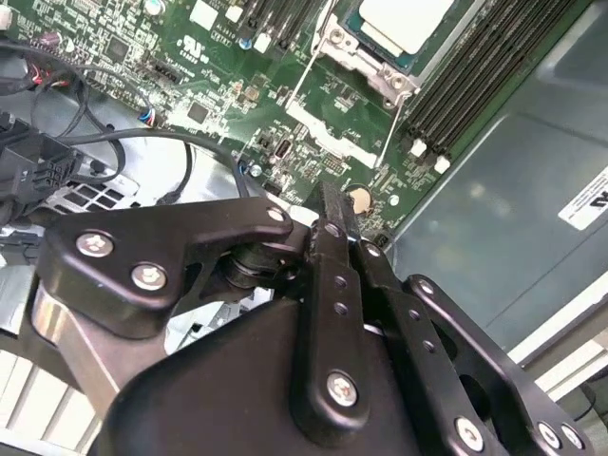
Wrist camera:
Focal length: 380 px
* **viewer distance to the spot at pixel <580, 243>:** 15 centimeters
* **the spot at pixel <157, 338> depth (from camera):** 7 centimeters
* **depth of the spot at pixel <285, 23>:** 22 centimeters
* **Distance (the spot at pixel <285, 23>, the spot at pixel <402, 28>):** 7 centimeters
* **3D distance between the spot at pixel <236, 75> and the spot at pixel <157, 338>:** 20 centimeters
